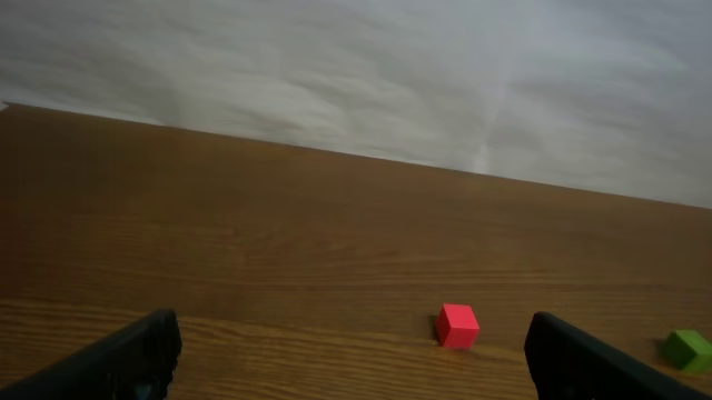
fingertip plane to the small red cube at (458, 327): 15.4 centimeters
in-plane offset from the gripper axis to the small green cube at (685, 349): right 30.0 centimeters, down 19.6 centimeters
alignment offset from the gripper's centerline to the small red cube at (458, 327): right 8.2 centimeters, down 15.2 centimeters
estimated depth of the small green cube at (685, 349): 33.0 centimeters
